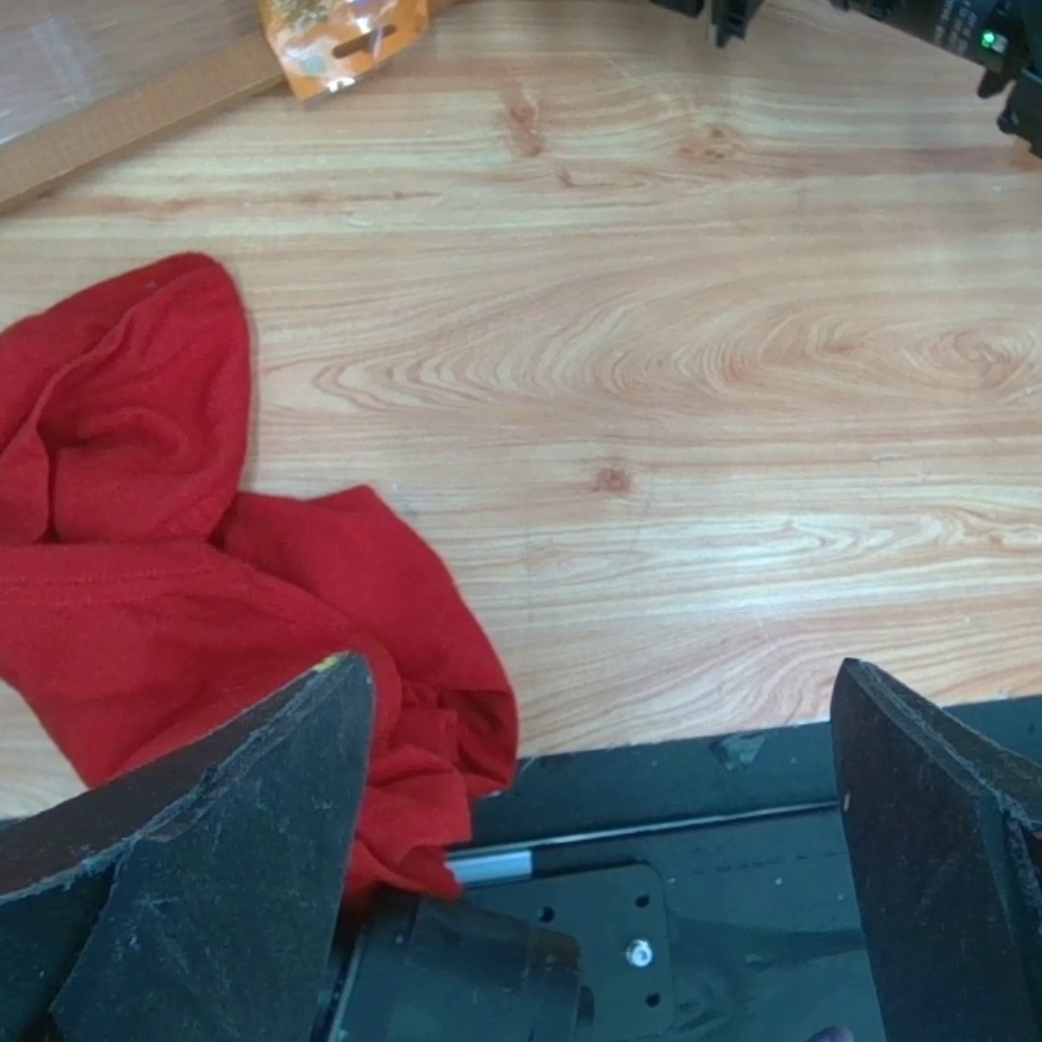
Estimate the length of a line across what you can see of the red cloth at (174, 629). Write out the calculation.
Real size ≈ 14.5 cm
Endpoints: (44, 726), (363, 489)
Size in the image = √((363 - 44)² + (726 - 489)²) = 397 px
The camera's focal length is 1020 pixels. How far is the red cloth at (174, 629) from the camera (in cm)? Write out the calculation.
Depth = focal length × real size / size in the image = 1020 × 14.5 / 397 = 37.3 cm
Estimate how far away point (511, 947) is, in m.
0.295
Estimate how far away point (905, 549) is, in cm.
47.2
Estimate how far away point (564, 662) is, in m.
0.437
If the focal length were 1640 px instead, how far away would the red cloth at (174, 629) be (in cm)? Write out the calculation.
Depth = focal length × real size / size in the image = 1640 × 14.5 / 397 = 59.9 cm
